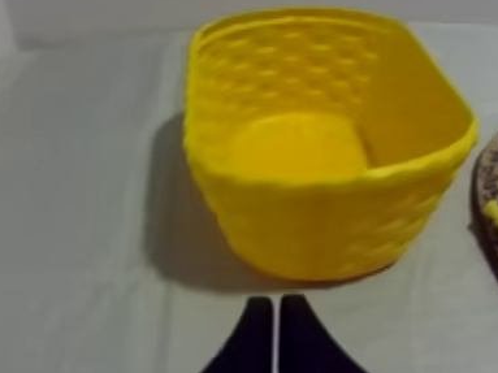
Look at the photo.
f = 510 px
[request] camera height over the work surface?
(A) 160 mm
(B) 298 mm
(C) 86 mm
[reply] B
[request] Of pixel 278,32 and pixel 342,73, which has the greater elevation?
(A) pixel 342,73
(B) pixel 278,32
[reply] B
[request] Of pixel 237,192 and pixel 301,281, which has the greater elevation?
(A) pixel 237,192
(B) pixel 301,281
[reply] A
